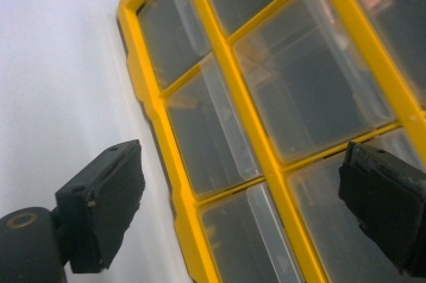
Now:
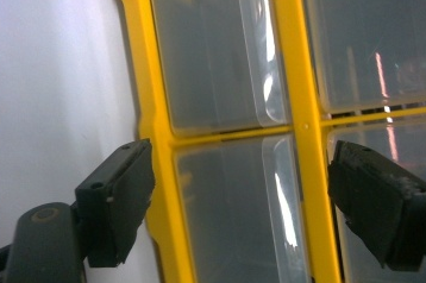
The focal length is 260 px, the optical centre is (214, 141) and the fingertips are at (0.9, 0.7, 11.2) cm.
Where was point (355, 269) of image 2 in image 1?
out of view
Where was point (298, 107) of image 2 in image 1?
[263, 163]
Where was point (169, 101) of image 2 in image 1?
[189, 177]
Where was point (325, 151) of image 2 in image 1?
[288, 189]
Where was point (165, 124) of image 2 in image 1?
[189, 192]
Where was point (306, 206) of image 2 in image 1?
[287, 231]
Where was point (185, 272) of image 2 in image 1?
out of view
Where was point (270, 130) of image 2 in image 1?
[252, 181]
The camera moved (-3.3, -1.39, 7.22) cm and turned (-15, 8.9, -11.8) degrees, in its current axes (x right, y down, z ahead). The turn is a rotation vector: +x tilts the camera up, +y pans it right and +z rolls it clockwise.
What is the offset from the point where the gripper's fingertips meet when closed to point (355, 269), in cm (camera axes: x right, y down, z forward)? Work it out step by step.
Same point in image 1: out of view, so can't triangulate
Estimated depth ≈ 12.7 cm
Right of the camera = (x - centre x) * depth / focal length = (355 - 214) * 12.7 / 260 = 6.9 cm
Down from the camera = (y - centre y) * depth / focal length = (269 - 141) * 12.7 / 260 = 6.3 cm
Offset = (right, down, depth) - fingertips = (6.9, 6.3, 12.7) - (0.9, 0.7, 11.2) = (6.0, 5.6, 1.5) cm
Between the fingers? no
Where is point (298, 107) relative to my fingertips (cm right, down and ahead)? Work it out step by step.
Same point in image 1: (263, 163)
Lens distortion: small
Without the rotation = (263, 163) rotated by (15, -8.9, 11.8) degrees = (224, 100)
Parallax in x = 224 - 298 = -74 px
Pixels from centre = 224 - 214 = 10 px
Depth = (focal length * move right - pixels from centre * move ahead) / parallax = (260 * (-3.3) - 10 * 7.22) / (-74) = (-858 - 72.2) / (-74) = -930.2 / (-74) = 12.6 cm
Right of the camera = (x - centre x) * depth / focal length = (298 - 214) * 12.6 / 260 = 4.1 cm
Down from the camera = (y - centre y) * depth / focal length = (107 - 141) * 12.6 / 260 = -1.6 cm
Offset = (right, down, depth) - fingertips = (4.1, -1.6, 12.6) - (0.9, 0.7, 11.2) = (3.2, -2.3, 1.4) cm
Between the fingers? no
